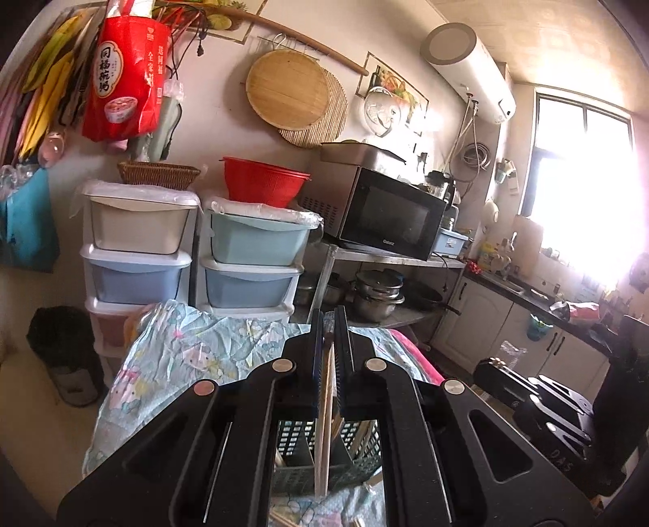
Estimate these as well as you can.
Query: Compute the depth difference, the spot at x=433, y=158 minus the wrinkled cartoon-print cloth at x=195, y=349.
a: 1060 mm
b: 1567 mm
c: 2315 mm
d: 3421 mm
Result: a: 1060 mm
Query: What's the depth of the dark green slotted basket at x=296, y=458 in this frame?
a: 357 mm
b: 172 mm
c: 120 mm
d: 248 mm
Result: d: 248 mm
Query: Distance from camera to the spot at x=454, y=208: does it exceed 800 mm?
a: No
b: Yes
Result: b: Yes
